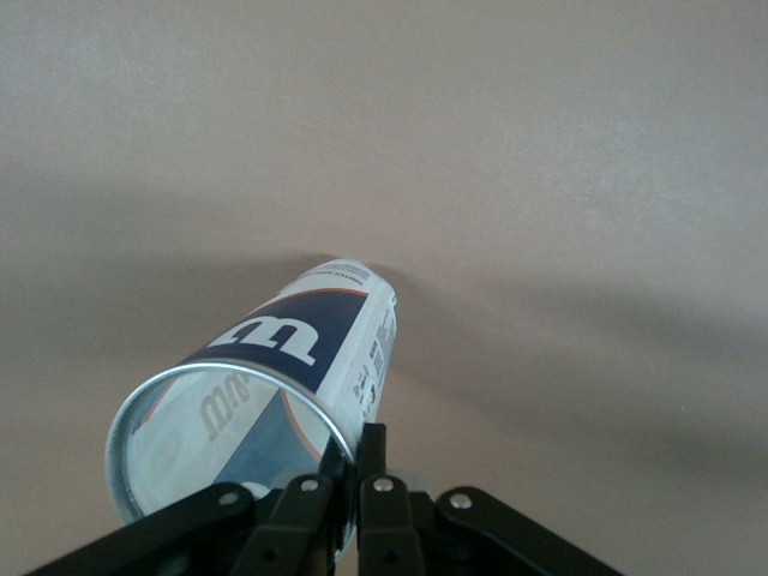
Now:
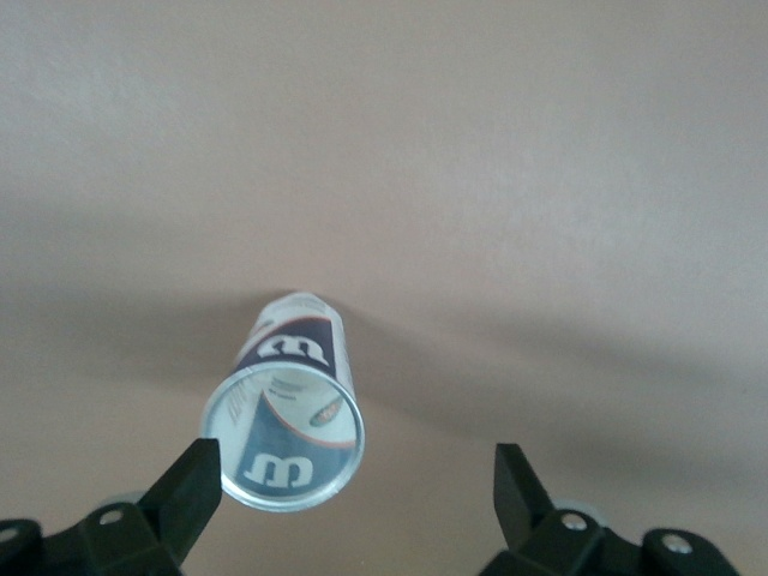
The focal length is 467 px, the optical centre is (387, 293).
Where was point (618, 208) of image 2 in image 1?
[743, 163]
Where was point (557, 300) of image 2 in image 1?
[657, 281]
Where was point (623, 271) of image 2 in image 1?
[745, 245]
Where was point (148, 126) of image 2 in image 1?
[166, 80]
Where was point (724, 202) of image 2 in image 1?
out of view
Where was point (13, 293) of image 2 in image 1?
[31, 276]
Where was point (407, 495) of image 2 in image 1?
hidden
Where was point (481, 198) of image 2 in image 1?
[564, 156]
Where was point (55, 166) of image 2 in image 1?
[67, 131]
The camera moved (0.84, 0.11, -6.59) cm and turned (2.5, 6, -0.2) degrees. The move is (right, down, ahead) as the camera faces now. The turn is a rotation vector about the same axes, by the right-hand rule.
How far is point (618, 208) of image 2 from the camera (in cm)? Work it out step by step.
Match in image 1: (743, 163)
Lens distortion: small
With the camera's turn undone = (743, 163) rotated by (-2.5, -6, 0.2) degrees = (668, 194)
Disparity in x = 668 - 618 = 50 px
Pixels from centre = 668 - 387 = 281 px
Depth = (focal length × move right - pixels from centre × move ahead) / disparity = (467 × 0.84 - 281 × (-6.59)) / 50 = (392.28 - (-1851.79)) / 50 = 2244.07 / 50 = 44.9 cm
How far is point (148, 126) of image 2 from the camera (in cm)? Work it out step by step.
Match in image 1: (166, 80)
Lens distortion: small
With the camera's turn undone = (166, 80) rotated by (-2.5, -6, 0.2) degrees = (109, 92)
Disparity in x = 109 - 148 = -39 px
Pixels from centre = 109 - 387 = -278 px
Depth = (focal length × move right - pixels from centre × move ahead) / disparity = (467 × 0.84 - (-278) × (-6.59)) / (-39) = (392.28 - 1832.02) / (-39) = -1439.74 / (-39) = 36.9 cm
